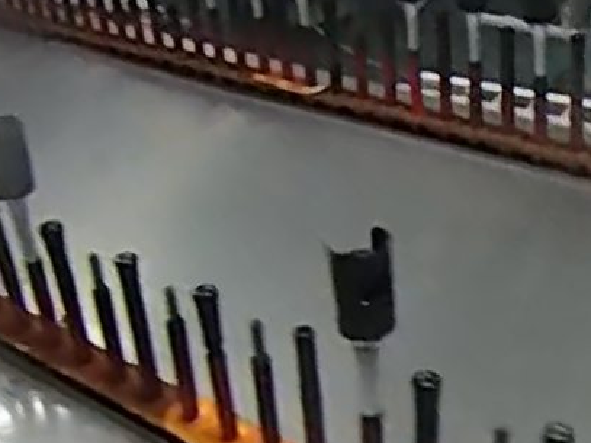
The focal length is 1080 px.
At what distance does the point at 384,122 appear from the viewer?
5.073 feet

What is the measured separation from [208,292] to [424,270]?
611 millimetres

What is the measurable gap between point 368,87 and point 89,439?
0.83 metres

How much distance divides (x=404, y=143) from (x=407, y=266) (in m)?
0.19

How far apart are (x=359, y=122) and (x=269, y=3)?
1.051ft

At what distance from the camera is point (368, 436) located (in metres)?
0.75

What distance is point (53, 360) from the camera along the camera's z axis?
40.72 inches

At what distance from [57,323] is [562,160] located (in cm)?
64.8

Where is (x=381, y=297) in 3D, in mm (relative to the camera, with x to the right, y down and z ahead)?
(55, 49, 692)

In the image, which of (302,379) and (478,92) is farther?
(478,92)

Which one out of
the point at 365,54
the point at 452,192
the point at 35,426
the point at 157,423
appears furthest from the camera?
the point at 365,54

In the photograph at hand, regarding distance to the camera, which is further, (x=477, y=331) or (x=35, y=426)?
(x=477, y=331)

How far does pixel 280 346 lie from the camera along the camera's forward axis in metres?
0.80

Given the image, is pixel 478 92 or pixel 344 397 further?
pixel 478 92

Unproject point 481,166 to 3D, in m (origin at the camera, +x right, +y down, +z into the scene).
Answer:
(0.243, -0.072, 1.404)

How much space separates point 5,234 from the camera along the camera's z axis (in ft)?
3.40

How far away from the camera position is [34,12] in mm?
2625

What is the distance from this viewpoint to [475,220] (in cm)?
138.9

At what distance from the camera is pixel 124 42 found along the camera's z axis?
2.02 m

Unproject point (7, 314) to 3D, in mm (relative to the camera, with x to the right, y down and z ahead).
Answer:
(-299, 97, 1140)

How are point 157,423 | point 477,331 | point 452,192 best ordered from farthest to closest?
point 452,192 → point 477,331 → point 157,423

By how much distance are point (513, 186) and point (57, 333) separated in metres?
0.61

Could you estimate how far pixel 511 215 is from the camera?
4.479 feet
